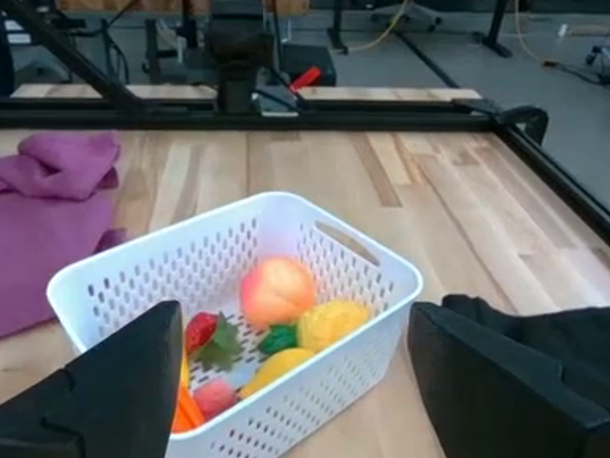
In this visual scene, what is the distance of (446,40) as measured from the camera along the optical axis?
4.555 metres

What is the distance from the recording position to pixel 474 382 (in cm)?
8.6

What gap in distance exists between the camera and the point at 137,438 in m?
0.071

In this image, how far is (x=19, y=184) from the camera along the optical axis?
1.673ft

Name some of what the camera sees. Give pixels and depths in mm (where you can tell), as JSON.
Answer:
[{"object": "orange carrot", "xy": [184, 406]}, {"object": "peach-orange ball", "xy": [276, 289], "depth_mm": 366}]

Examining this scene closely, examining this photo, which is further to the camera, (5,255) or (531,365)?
(5,255)

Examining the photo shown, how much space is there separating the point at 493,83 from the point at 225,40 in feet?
11.562

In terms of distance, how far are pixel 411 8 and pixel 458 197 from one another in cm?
454.2

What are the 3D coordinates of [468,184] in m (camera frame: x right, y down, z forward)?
(0.186, -0.051, 0.612)

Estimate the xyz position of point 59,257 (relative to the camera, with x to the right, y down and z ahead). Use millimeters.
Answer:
(-200, 23, 403)

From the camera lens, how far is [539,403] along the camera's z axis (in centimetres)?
7.0

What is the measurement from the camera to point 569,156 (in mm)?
2893

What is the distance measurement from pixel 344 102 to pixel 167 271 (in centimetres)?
47.8

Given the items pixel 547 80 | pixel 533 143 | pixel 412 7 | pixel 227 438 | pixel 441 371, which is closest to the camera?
pixel 441 371

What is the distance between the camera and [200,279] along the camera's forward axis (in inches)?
15.19

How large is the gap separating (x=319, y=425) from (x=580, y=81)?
425.3 cm

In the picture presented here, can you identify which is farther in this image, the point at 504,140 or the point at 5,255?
the point at 504,140

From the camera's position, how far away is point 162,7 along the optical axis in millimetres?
1577
